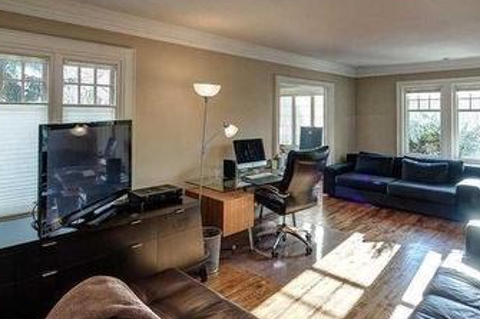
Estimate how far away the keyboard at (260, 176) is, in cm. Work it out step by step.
Endpoints: (242, 179), (279, 175)
Physical size ≈ 45.3 cm
Apparent size = √((279 − 242)² + (179 − 175)²) = 37 px
Focal length ≈ 340 px
Distance = focal length × physical size / apparent size = 340 × 45.3 / 37 = 416.3 cm
